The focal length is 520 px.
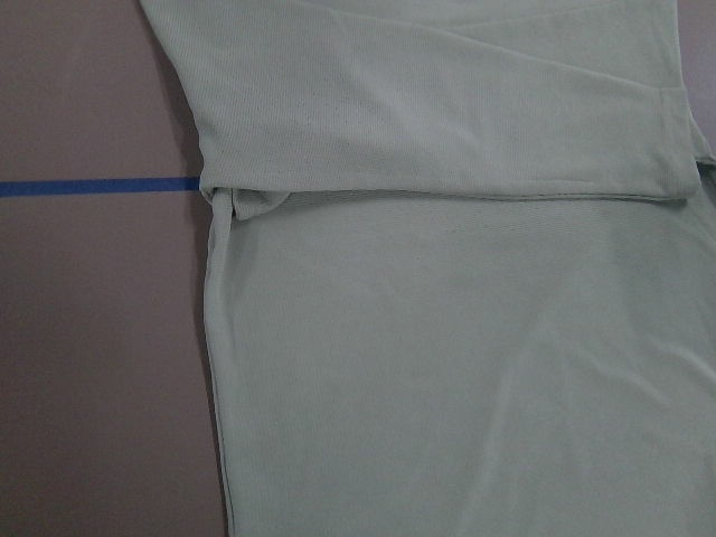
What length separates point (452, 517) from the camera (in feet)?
1.183

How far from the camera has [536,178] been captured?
446 mm

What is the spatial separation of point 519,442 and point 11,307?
1.158ft

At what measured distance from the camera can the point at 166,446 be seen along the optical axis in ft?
1.040

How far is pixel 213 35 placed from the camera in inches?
15.27

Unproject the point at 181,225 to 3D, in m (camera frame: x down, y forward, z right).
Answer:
(-0.031, 0.350, -0.119)

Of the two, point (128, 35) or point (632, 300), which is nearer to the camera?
point (128, 35)

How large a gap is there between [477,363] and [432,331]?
43mm

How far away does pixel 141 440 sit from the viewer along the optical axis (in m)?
0.314

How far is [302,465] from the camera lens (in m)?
0.338

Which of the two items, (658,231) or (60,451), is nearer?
(60,451)

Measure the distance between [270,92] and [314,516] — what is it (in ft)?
0.984

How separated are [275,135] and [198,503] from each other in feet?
0.816

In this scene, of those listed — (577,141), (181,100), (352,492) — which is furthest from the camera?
(577,141)

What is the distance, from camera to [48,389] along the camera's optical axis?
30.5 cm

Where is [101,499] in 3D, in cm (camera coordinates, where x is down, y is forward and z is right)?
(13.2, 30.0, -14.9)

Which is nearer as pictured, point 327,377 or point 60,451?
point 60,451

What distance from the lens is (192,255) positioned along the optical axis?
34.7cm

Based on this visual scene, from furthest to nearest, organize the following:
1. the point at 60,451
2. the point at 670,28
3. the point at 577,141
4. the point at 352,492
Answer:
the point at 670,28 → the point at 577,141 → the point at 352,492 → the point at 60,451

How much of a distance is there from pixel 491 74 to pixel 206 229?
28.6cm

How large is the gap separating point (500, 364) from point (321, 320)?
0.144 m

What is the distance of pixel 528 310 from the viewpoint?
41.7cm

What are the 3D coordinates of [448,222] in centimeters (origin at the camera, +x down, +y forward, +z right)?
(-3.9, 41.3, 7.1)
